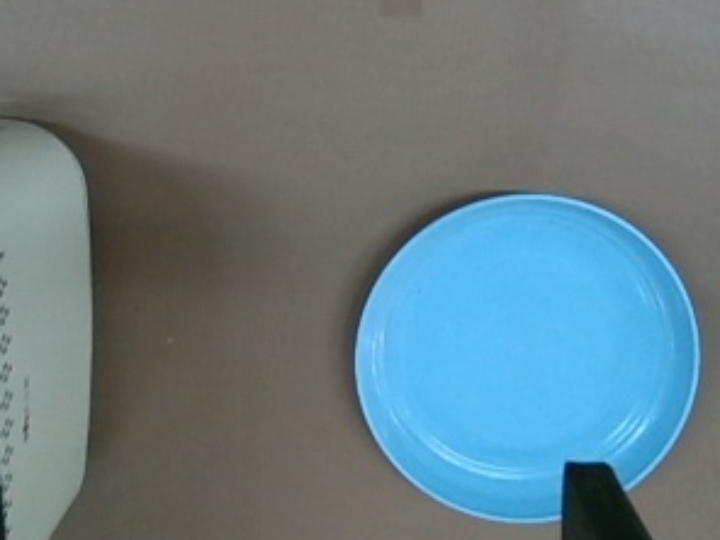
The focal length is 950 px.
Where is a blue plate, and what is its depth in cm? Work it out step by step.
Location: (529, 339)
Endpoints: (371, 423), (685, 287)
Size in the image = √((685 − 371)² + (423 − 287)²) = 342 px
Real size ≈ 19.8 cm
Depth = focal length × real size ÷ size in the image = 950 × 19.8 ÷ 342 = 55.0 cm
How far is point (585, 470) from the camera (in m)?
0.14
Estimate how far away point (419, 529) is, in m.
0.58
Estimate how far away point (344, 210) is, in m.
0.56
